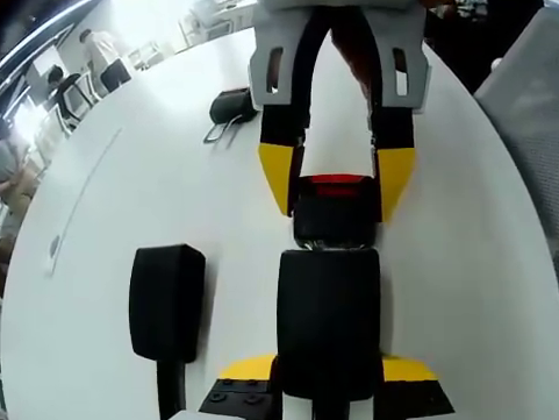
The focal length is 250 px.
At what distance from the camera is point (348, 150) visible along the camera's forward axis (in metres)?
0.19

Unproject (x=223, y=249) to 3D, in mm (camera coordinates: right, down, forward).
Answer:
(-39, 26, 165)

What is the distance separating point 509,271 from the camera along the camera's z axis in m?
0.10

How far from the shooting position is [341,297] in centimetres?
10.1

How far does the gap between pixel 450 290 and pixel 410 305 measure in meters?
0.03

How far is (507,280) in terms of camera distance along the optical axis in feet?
0.33

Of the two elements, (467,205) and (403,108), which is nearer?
(403,108)

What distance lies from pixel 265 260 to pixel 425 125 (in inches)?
7.14

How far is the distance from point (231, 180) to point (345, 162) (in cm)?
9.1

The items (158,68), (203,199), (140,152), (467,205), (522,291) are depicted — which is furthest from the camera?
(158,68)

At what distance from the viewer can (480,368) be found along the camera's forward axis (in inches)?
3.18

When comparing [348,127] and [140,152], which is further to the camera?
[140,152]

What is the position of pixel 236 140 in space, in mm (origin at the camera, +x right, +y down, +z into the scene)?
(-43, -67, 229)

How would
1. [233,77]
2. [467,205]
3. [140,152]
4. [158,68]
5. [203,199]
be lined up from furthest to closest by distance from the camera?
1. [158,68]
2. [233,77]
3. [140,152]
4. [203,199]
5. [467,205]

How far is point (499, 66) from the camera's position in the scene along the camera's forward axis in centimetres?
16.8

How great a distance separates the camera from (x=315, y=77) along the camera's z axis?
10.64 inches

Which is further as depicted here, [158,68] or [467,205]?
[158,68]

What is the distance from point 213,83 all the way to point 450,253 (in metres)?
0.37

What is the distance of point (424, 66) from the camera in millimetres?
98

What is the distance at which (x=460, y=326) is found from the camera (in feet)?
0.32

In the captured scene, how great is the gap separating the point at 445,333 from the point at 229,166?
0.20 metres

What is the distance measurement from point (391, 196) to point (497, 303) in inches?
3.82

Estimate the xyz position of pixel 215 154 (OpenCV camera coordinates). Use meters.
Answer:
(-0.061, -0.053, 0.225)
